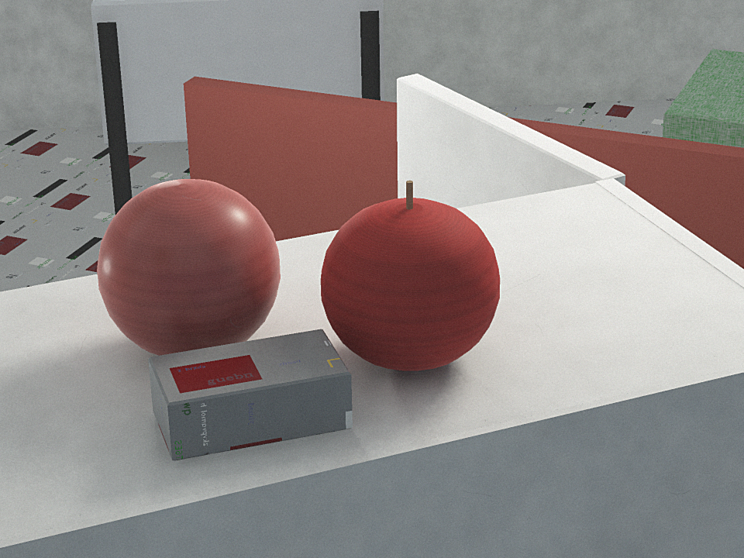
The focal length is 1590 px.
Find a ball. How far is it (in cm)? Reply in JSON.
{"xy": [188, 267], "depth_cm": 54.9}
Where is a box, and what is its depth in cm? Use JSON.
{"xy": [249, 394], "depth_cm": 52.6}
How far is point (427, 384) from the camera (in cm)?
57.1
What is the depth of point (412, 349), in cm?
55.4
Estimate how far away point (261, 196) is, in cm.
138.2
